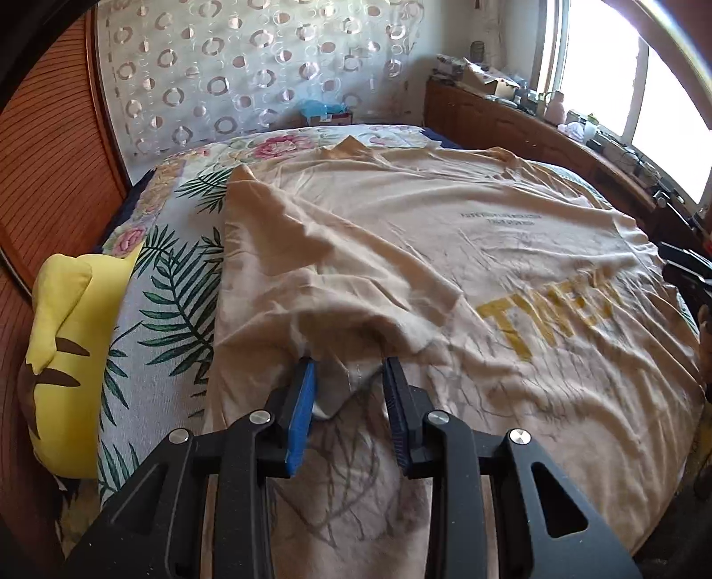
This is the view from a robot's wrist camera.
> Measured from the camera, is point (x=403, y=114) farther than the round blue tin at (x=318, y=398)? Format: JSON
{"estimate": null}
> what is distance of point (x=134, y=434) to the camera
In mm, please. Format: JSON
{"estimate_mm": 99}
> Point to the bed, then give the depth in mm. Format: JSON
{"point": [178, 276], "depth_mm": 171}
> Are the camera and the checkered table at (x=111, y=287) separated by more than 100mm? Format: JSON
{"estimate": null}
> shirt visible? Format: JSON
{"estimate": true}
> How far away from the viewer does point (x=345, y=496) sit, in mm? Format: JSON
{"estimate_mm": 96}
